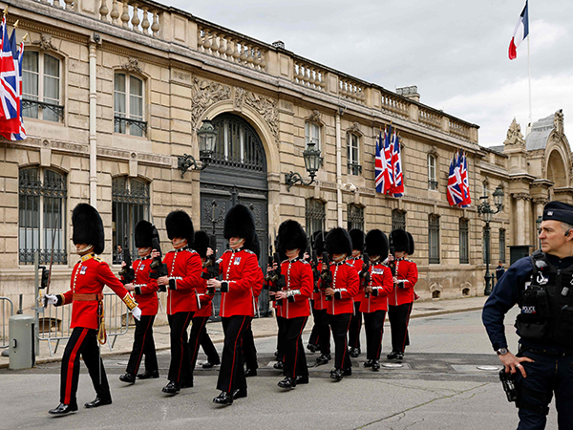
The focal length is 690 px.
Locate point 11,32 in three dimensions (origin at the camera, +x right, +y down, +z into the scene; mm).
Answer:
(-5610, -3738, 14188)

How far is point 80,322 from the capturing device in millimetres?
7268

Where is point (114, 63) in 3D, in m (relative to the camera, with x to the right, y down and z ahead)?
(-4.01, -3.52, 16.14)

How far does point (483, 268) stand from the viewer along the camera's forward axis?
109 ft

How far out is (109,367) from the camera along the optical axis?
10.5 metres

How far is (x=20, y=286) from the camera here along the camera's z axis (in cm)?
1405

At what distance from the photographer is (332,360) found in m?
10.8

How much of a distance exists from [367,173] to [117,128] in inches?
423

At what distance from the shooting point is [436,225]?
2934cm

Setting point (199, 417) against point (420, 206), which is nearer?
point (199, 417)

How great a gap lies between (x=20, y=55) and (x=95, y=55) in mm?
2109

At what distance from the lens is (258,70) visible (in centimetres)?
1996

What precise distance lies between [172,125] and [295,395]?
35.1 feet

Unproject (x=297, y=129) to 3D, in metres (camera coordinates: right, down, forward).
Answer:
(0.34, -2.63, 21.31)

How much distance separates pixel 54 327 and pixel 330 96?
12.5m

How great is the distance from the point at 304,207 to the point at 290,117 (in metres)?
2.79

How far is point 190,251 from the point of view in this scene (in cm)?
862

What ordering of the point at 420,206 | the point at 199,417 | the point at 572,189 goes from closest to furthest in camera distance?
the point at 199,417 < the point at 420,206 < the point at 572,189

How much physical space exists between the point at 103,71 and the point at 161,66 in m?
1.70

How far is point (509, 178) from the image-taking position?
3958 cm

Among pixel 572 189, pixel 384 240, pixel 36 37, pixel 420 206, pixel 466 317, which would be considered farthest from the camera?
pixel 572 189

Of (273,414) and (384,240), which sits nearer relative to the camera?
(273,414)

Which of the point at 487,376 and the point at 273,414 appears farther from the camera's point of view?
the point at 487,376
